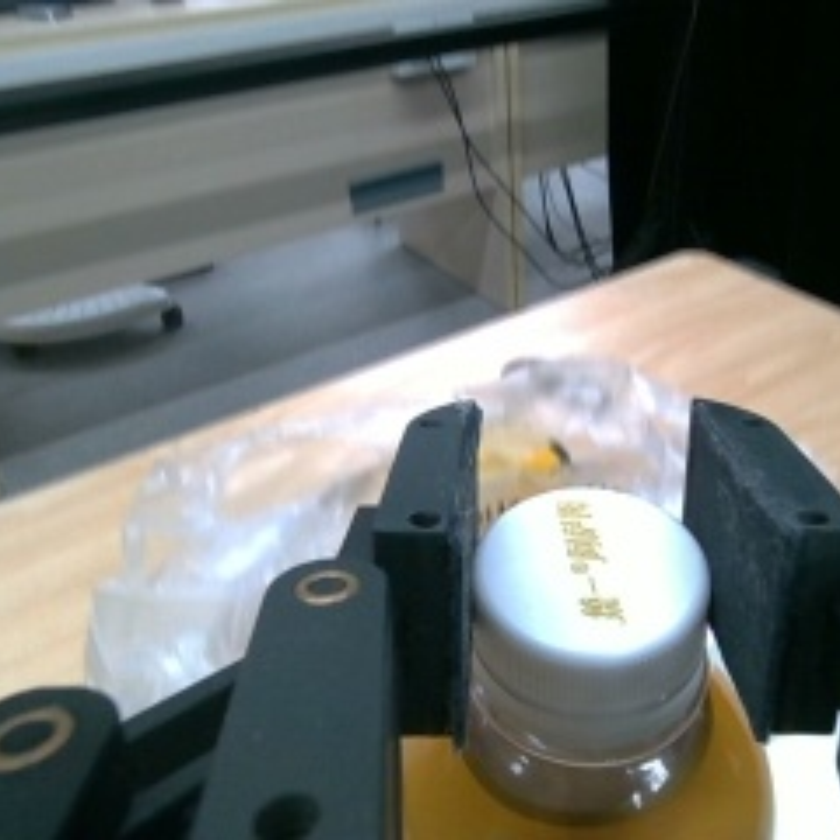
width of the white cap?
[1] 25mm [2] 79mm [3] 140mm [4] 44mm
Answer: 1
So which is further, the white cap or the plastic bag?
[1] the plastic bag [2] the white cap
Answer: 1
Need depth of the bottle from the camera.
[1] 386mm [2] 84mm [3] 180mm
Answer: 2
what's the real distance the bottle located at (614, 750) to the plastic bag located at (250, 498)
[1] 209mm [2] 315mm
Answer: 2
